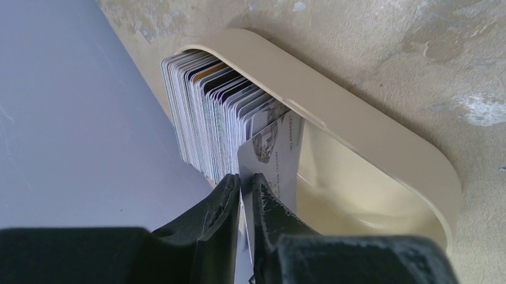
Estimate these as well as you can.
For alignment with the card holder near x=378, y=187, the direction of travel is right.
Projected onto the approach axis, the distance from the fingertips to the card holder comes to 15 mm.
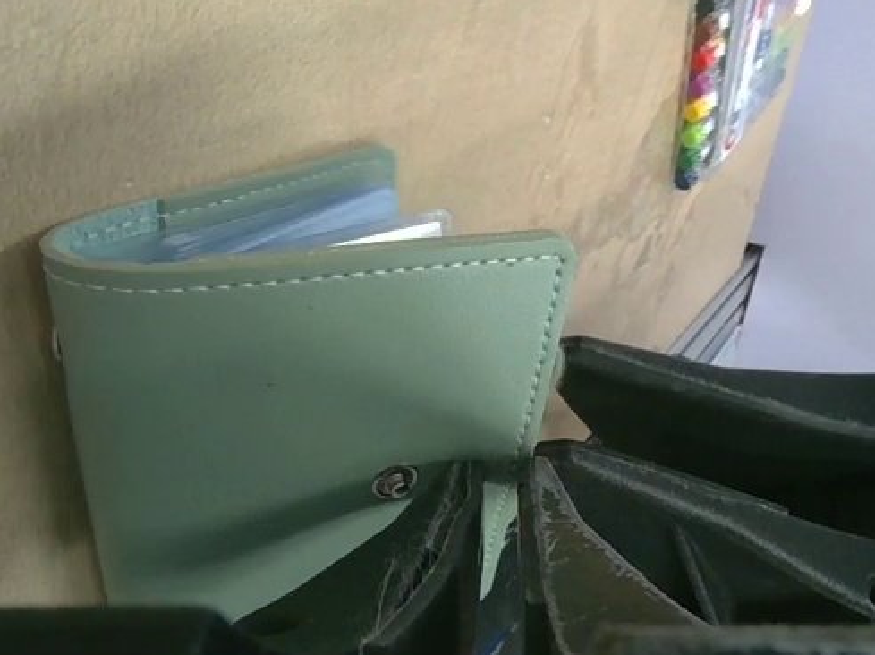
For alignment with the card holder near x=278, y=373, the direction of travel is left.
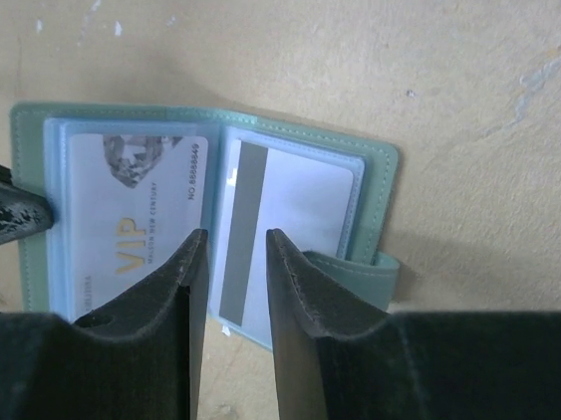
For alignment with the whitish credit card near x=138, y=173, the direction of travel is left.
